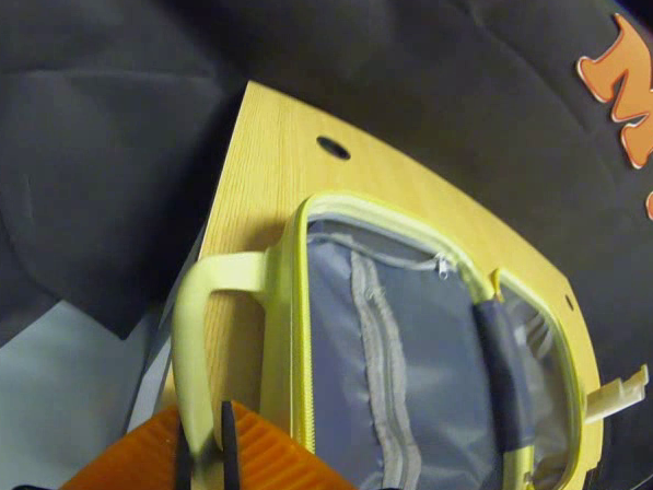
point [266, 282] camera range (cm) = 17.6
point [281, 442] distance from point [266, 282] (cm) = 9.6
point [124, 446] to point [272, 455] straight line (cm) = 4.6
